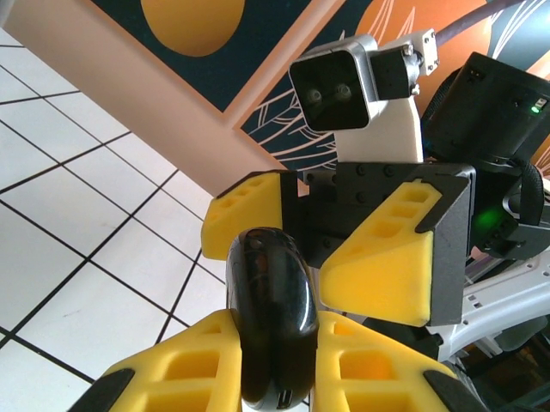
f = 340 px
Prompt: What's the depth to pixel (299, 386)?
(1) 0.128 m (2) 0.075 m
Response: 2

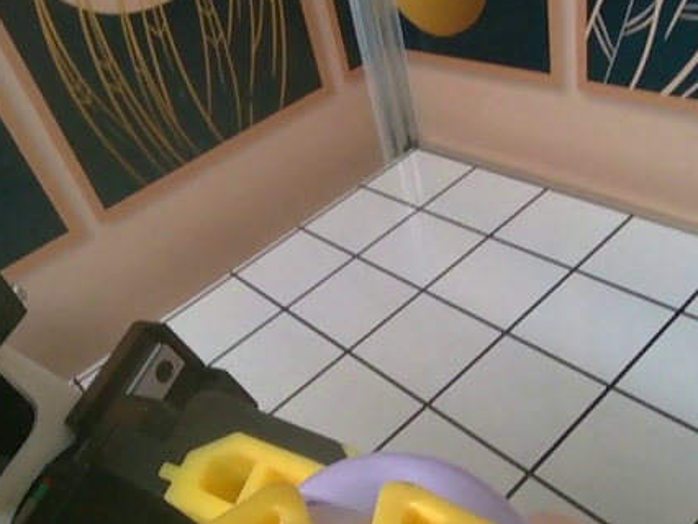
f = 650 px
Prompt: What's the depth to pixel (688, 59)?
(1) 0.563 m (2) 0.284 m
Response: 1

